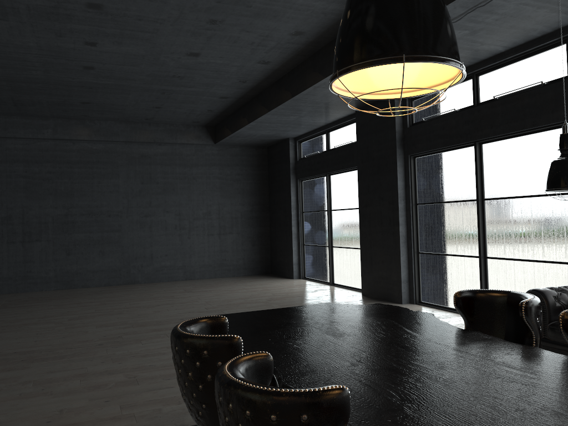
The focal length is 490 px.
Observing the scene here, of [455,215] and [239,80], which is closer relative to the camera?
[455,215]

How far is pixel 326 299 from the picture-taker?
381 inches

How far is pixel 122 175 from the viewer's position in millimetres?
13140

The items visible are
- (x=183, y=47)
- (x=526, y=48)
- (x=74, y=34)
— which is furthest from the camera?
(x=183, y=47)

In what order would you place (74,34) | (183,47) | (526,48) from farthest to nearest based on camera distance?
1. (183,47)
2. (74,34)
3. (526,48)

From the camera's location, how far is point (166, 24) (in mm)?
6824

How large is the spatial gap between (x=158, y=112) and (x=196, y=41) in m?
4.93

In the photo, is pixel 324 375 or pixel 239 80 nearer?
pixel 324 375

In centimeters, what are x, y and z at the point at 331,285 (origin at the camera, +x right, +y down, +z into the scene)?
(113, 184, 1162)

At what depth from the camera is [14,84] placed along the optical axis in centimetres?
940

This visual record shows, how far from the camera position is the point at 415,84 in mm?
2523

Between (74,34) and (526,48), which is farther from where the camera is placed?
(74,34)

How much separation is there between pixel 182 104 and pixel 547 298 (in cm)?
879

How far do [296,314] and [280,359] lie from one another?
1.08 meters

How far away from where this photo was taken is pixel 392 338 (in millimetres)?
2540

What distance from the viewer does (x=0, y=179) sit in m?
12.0

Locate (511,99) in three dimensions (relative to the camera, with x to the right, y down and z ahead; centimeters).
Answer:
(313, -149, 677)

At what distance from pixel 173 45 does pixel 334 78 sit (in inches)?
240

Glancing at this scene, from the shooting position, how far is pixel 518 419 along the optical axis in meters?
1.49

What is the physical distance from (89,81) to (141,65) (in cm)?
152

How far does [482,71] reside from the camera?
24.0 feet

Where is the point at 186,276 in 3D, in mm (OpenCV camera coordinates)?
(-2713, 1908, 13706)

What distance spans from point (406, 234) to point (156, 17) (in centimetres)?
548
